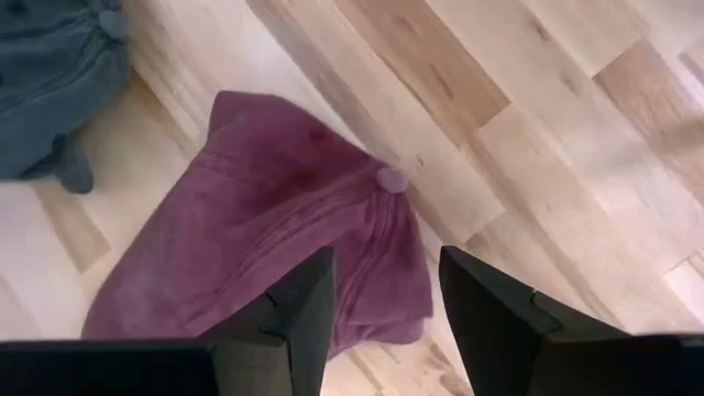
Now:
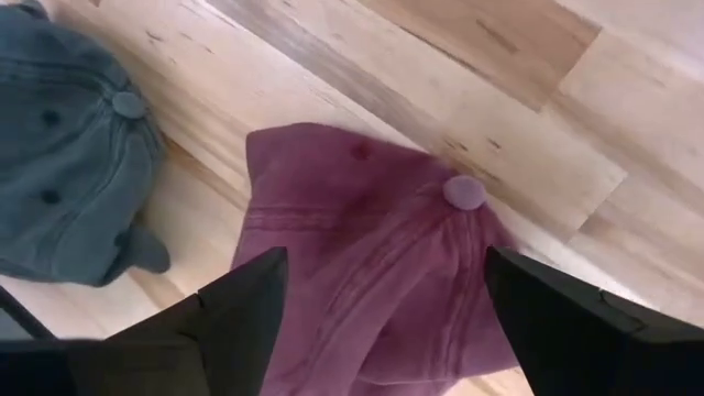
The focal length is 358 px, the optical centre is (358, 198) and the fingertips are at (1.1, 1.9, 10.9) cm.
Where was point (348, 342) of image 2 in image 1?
[264, 273]
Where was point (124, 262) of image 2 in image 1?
[51, 165]
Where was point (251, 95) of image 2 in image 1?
[233, 61]
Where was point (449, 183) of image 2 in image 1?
[382, 170]
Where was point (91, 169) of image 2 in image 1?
[52, 67]
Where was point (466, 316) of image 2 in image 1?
[367, 271]
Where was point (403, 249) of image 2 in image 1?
[334, 208]
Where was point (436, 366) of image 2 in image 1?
[336, 305]
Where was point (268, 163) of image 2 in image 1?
[235, 116]
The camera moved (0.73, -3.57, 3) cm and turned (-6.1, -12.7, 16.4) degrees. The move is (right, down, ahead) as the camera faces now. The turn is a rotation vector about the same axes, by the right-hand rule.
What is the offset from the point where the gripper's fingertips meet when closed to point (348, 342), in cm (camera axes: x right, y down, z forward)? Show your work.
Same point in image 1: (264, 273)
Lens distortion: small
Without the rotation = (264, 273) rotated by (6.1, 12.7, -16.4) degrees = (364, 244)
Disparity in y = 244 - 342 = -98 px
Pixels from centre = 244 - 198 = 46 px
Depth = (focal length * move down - pixels from centre * move ahead) / disparity = (358 * (-3.57) - 46 * 3) / (-98) = (-1278.06 - 138) / (-98) = -1416.06 / (-98) = 14.4 cm
Right of the camera = (x - centre x) * depth / focal length = (348 - 358) * 14.4 / 358 = -0.4 cm
Down from the camera = (y - centre y) * depth / focal length = (342 - 198) * 14.4 / 358 = 5.8 cm
From the fingertips = (right, down, depth) - fingertips = (-0.4, 5.8, 14.4) - (1.1, 1.9, 10.9) = (-1.5, 3.9, 3.5) cm
Between the fingers? no
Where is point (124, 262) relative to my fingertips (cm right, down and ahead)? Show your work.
Same point in image 1: (51, 165)
Lens distortion: small
Without the rotation = (51, 165) rotated by (6.1, 12.7, -16.4) degrees = (165, 200)
Disparity in y = 200 - 262 = -62 px
Pixels from centre = 200 - 198 = 2 px
Depth = (focal length * move down - pixels from centre * move ahead) / disparity = (358 * (-3.57) - 2 * 3) / (-62) = (-1278.06 - 6) / (-62) = -1284.06 / (-62) = 20.7 cm
Right of the camera ~ -13.7 cm
Down from the camera ~ 3.8 cm
From the fingertips = (right, down, depth) - fingertips = (-13.7, 3.8, 20.7) - (1.1, 1.9, 10.9) = (-14.8, 1.9, 9.8) cm
Between the fingers? no
